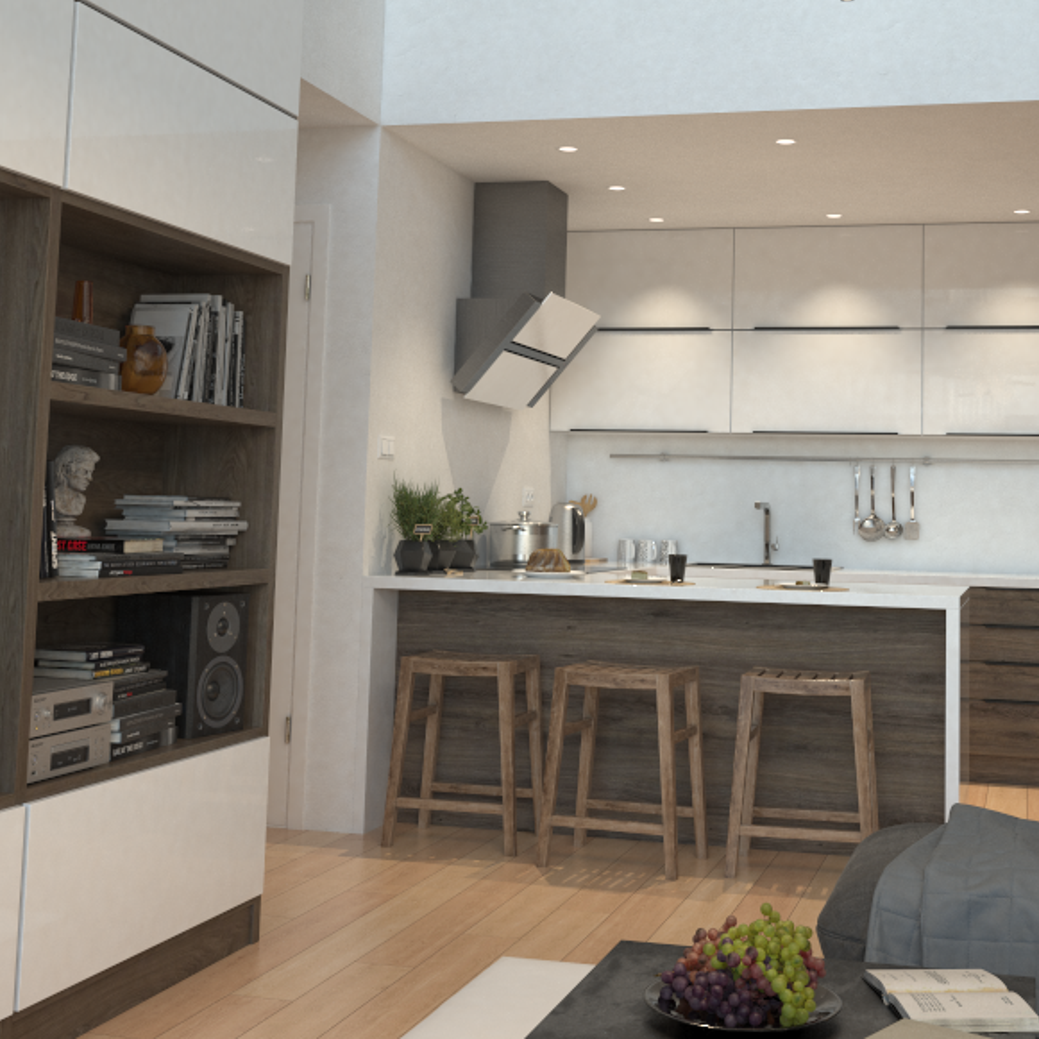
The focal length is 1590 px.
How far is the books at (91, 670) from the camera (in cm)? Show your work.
Opposite edges: (34, 673), (163, 671)
Real size ≈ 29.1 cm
Size in the image = sqrt((163 - 34)^2 + (673 - 671)^2) = 129 px
Distance = focal length * real size / size in the image = 1590 * 29.1 / 129 = 358.7 cm
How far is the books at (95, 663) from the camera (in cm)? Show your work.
Opposite edges: (36, 665), (142, 659)
Real size ≈ 23.9 cm
Size in the image = sqrt((142 - 36)^2 + (665 - 659)^2) = 106 px
Distance = focal length * real size / size in the image = 1590 * 23.9 / 106 = 358.5 cm
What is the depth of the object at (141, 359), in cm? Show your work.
Opposite edges: (146, 325), (142, 393)
Real size ≈ 15.8 cm
Size in the image = sqrt((146 - 142)^2 + (393 - 325)^2) = 68 px
Distance = focal length * real size / size in the image = 1590 * 15.8 / 68 = 369.4 cm
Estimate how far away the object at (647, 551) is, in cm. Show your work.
Opposite edges: (617, 553), (677, 553)
Real size ≈ 28.2 cm
Size in the image = 677 - 617 = 60 px
Distance = focal length * real size / size in the image = 1590 * 28.2 / 60 = 747.3 cm
